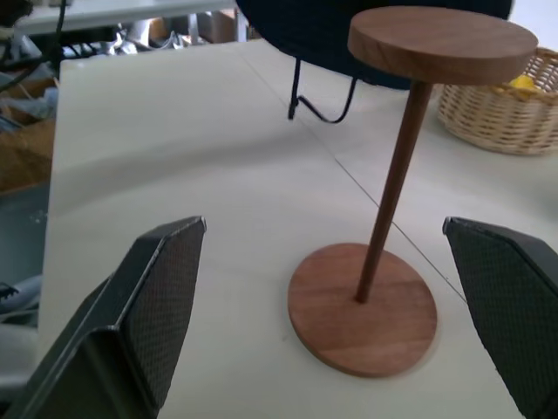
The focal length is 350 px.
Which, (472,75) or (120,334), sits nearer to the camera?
(120,334)

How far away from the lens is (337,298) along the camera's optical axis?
0.318 m

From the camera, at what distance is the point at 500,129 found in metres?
0.492

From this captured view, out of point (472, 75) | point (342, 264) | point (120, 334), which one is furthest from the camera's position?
point (342, 264)

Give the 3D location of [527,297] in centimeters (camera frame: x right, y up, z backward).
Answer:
(5.0, -1.8, -6.8)

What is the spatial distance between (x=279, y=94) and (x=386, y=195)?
450 millimetres

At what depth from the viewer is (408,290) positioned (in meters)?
0.326

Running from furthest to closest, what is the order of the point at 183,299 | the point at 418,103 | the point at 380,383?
1. the point at 380,383
2. the point at 418,103
3. the point at 183,299

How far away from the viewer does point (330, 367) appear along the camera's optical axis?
10.97 inches

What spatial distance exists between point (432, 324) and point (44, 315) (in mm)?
356

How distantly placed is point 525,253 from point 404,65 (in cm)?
11.3

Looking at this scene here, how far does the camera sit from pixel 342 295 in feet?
1.053

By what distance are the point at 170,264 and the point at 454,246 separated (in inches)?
3.16

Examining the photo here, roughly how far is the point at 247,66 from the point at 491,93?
0.464 metres

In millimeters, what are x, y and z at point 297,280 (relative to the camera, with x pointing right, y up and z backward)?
(22, -69, -332)

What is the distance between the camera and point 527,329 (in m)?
0.068

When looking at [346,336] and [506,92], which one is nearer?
[346,336]

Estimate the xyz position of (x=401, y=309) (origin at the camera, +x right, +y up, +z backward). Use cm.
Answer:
(11.5, -9.1, -31.1)

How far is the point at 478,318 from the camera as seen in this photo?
0.087 meters

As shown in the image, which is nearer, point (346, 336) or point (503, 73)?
point (503, 73)

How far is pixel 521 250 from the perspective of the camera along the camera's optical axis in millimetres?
71

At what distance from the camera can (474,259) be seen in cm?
8.9
